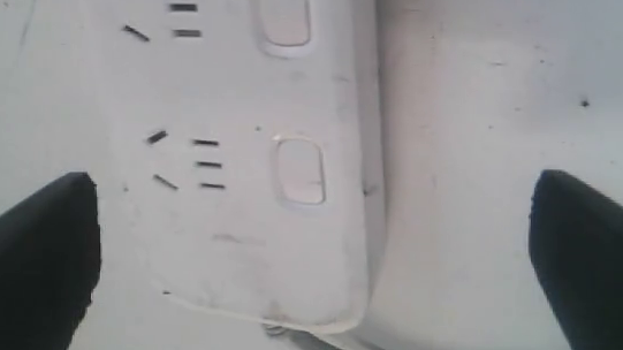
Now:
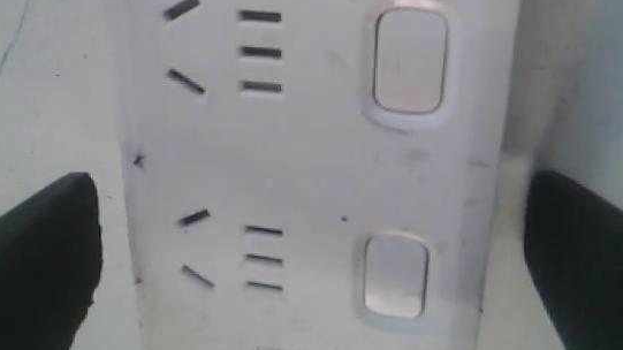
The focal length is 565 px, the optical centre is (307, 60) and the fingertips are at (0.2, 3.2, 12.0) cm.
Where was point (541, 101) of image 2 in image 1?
[419, 39]
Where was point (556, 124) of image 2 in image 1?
[434, 56]
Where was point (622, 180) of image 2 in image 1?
[487, 96]
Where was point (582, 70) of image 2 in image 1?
[442, 12]
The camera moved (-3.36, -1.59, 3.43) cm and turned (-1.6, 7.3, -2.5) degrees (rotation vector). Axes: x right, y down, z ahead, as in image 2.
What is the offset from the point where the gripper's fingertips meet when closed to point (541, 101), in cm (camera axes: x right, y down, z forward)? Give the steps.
Same point in image 1: (419, 39)
Lens distortion: small
Corrected for the turn = (419, 39) rotated by (1.6, -7.3, 2.5) degrees = (347, 27)
Shift in x = 347 - 541 = -194 px
Pixels from centre = 347 - 307 = 40 px
Depth = (focal length * move right - pixels from centre * move ahead) / shift = (565 * (-3.36) - 40 * 3.43) / (-194) = (-1898.4 - 137.2) / (-194) = -2035.6 / (-194) = 10.5 cm
Right of the camera = (x - centre x) * depth / focal length = (541 - 307) * 10.5 / 565 = 4.3 cm
Down from the camera = (y - centre y) * depth / focal length = (101 - 60) * 10.5 / 565 = 0.8 cm
Offset = (right, down, depth) - fingertips = (4.3, 0.8, 10.5) - (0.2, 3.2, 12.0) = (4.1, -2.4, -1.5) cm
Between the fingers? no
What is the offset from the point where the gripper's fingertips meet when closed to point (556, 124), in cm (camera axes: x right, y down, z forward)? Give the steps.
Same point in image 1: (434, 56)
Lens distortion: small
Corrected for the turn = (434, 56) rotated by (1.6, -7.3, 2.5) degrees = (361, 44)
Shift in x = 361 - 556 = -195 px
Pixels from centre = 361 - 307 = 54 px
Depth = (focal length * move right - pixels from centre * move ahead) / shift = (565 * (-3.36) - 54 * 3.43) / (-195) = (-1898.4 - 185.22) / (-195) = -2083.62 / (-195) = 10.7 cm
Right of the camera = (x - centre x) * depth / focal length = (556 - 307) * 10.7 / 565 = 4.7 cm
Down from the camera = (y - centre y) * depth / focal length = (124 - 60) * 10.7 / 565 = 1.2 cm
Offset = (right, down, depth) - fingertips = (4.7, 1.2, 10.7) - (0.2, 3.2, 12.0) = (4.5, -2.0, -1.3) cm
Between the fingers? no
